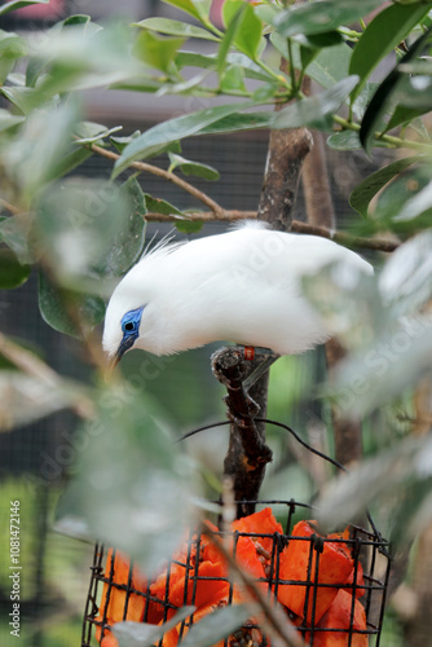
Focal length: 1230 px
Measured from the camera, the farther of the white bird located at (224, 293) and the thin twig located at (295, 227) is the thin twig.
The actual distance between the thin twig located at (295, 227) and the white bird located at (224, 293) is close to 14.9 cm.
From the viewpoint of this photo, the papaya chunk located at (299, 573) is 74.7 cm away.
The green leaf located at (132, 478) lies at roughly 45.7 cm from the camera.
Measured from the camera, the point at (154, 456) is 45.9 cm away.
